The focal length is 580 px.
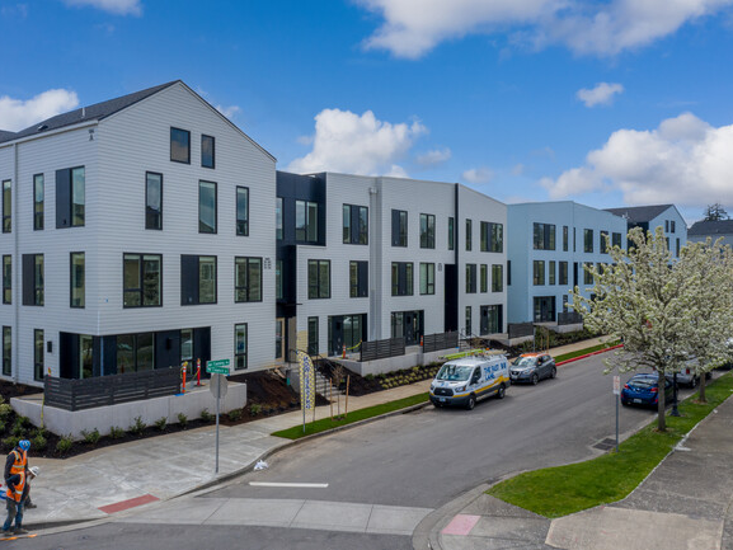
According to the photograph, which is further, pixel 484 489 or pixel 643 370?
pixel 643 370

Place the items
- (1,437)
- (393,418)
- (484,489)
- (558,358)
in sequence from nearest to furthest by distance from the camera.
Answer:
(484,489), (1,437), (393,418), (558,358)

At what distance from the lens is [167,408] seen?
21.3 m

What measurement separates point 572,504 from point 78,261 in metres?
19.5

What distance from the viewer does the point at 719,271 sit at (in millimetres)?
22269

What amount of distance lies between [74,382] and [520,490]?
14.2 metres

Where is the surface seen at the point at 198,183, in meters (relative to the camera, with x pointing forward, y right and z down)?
(25.50, -7.26, -3.96)

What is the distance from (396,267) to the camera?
36.6 metres

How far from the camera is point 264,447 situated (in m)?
19.0

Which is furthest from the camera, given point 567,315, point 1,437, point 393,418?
point 567,315

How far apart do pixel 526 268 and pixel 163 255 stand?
111 ft

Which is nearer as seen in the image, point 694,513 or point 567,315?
point 694,513

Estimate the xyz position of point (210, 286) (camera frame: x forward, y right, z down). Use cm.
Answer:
(2606, -692, 51)

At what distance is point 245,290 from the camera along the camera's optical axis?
90.5ft

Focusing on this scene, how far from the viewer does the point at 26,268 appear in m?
25.4

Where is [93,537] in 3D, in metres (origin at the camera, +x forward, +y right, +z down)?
(12.23, -5.65, 5.44)

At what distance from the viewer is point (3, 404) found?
2083 cm

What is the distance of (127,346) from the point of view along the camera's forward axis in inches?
909

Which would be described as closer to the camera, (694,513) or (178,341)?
(694,513)

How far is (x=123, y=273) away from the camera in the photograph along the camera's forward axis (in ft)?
74.8

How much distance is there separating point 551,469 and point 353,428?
27.2ft

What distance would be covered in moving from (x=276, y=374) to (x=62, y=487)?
13.3 m

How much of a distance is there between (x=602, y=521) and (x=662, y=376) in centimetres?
990
